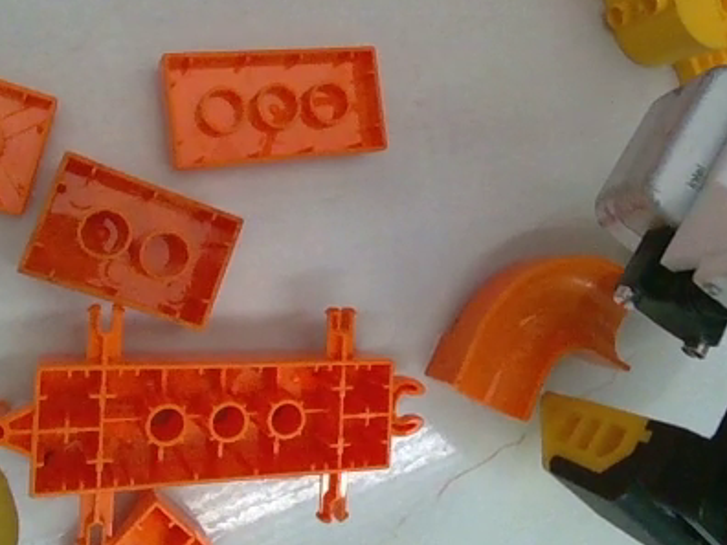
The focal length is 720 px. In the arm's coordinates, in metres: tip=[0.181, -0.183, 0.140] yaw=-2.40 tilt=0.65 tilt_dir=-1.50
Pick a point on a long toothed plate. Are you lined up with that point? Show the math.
Long toothed plate: at (213, 422)
Going straight down, the gripper lands at: (197, 380)
Error right in the image ≈ 0.004 m
Error up in the image ≈ -0.012 m
Image right, in the arm's axes = (cos(yaw), sin(yaw)) = (cos(-2.40), sin(-2.40)) = (-0.737, -0.675)
Image up, in the arm's axes = (-sin(yaw), cos(yaw)) = (0.675, -0.737)
Move = error right × image right + error up × image up = 0.004 × (-0.737, -0.675) + (-0.012) × (0.675, -0.737) = (-0.011, 0.006) m
New position = tip + move = (0.181, -0.183) + (-0.011, 0.006) = (0.170, -0.177) m
Distance to move = √((-0.011)² + 0.006²) = 0.013 m
Lined up (within 0.02 m)? 0.013 < 0.02, so yes
